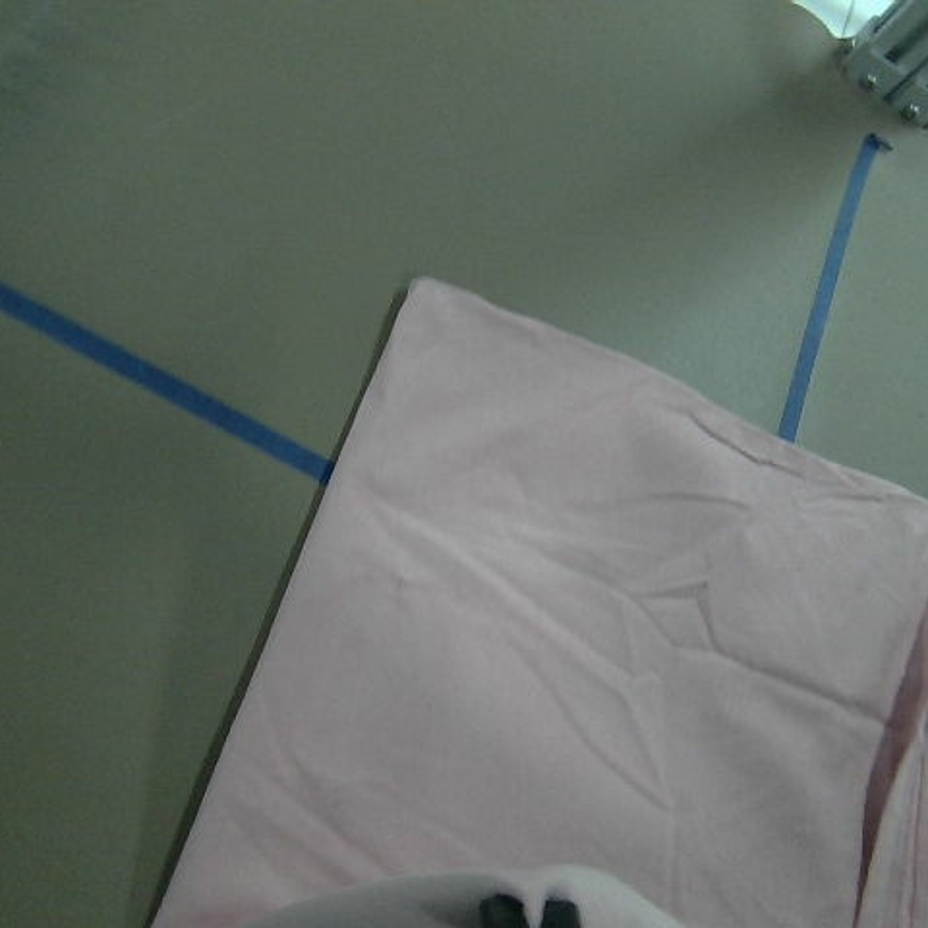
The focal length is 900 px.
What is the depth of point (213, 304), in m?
0.379
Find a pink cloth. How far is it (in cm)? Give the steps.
Location: (596, 627)
Edge pixels: (607, 350), (607, 870)
Size in pixels = 870 - 350 = 520 px
Actual size ≈ 22.8 cm
Distance from the camera = focal length × actual size / size in pixels = 900 × 22.8 / 520 = 39.5 cm
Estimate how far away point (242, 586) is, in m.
0.346
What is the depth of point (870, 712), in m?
0.414
